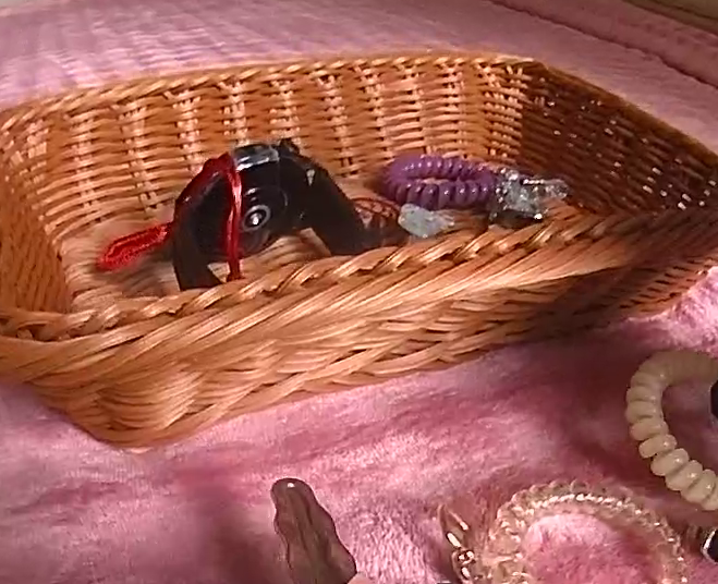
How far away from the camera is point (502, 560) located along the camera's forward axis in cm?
15.1

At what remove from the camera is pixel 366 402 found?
0.200 metres

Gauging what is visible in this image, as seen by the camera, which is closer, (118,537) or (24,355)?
(24,355)

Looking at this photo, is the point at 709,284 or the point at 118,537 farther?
the point at 709,284

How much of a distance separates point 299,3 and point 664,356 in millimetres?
820

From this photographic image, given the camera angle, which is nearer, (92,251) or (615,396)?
(615,396)

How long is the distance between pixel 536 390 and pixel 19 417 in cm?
16.1

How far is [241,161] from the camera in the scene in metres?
0.205

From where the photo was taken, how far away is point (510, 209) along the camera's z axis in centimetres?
26.5

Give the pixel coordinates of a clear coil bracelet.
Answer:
(666,574)

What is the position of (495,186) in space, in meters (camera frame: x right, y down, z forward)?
(0.056, -0.045, 0.277)

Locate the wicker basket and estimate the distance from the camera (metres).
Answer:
(257, 366), 0.163 metres

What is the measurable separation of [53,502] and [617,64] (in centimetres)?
75.0

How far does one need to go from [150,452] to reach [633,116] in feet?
0.835

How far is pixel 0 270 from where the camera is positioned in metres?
0.163

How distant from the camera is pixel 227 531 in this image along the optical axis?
0.154 metres

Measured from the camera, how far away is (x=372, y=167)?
328 millimetres

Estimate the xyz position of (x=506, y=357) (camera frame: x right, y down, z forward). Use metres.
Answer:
(0.050, 0.021, 0.223)

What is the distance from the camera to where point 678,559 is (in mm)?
151
